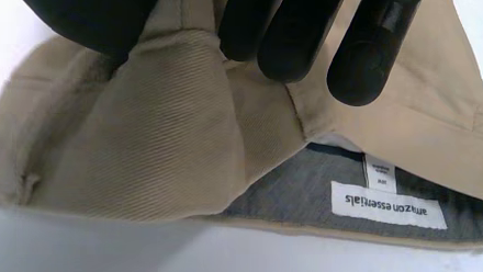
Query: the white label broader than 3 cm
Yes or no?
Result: No
